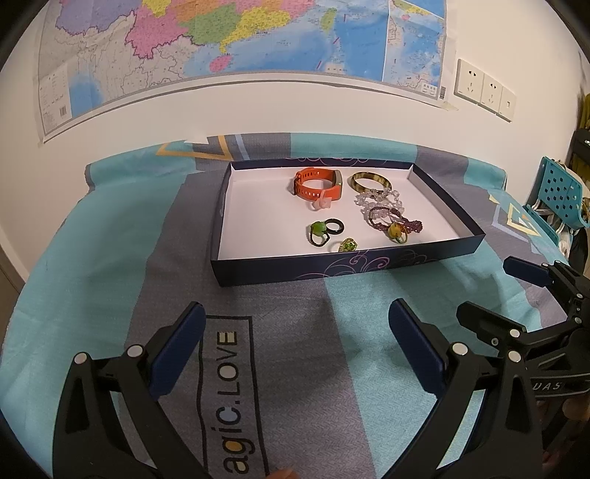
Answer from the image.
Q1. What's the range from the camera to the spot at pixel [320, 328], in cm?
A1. 15.8 cm.

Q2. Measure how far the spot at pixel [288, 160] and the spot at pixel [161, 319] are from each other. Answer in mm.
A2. 254 mm.

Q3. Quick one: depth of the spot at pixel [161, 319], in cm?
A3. 15.0 cm.

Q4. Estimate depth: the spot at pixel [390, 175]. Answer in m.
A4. 0.342 m.

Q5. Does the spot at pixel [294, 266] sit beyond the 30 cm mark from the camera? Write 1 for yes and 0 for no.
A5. 0

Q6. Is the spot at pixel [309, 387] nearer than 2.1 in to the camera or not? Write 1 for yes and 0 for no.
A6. 0

